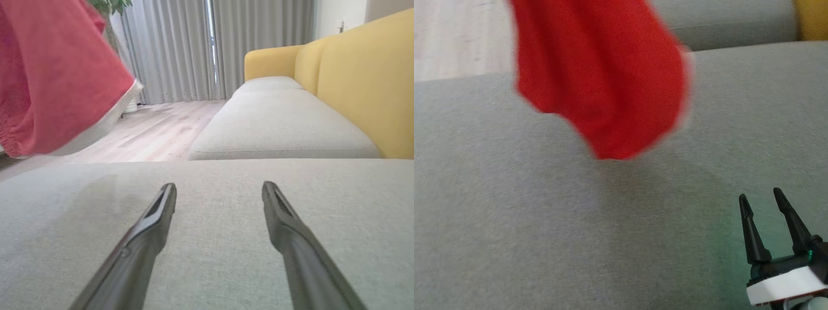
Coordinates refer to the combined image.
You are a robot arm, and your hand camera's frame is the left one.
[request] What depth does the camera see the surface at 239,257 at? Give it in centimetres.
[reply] 21.1 centimetres, roughly.
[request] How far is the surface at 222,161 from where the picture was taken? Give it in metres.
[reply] It's roughly 0.449 metres from the lens.
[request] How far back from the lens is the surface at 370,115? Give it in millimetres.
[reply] Roughly 659 millimetres from the viewpoint.
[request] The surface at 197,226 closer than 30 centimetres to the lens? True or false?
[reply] true
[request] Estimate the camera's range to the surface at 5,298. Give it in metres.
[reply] The surface at 5,298 sits about 0.207 metres away.
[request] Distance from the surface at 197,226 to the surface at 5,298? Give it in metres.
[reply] Approximately 0.215 metres.
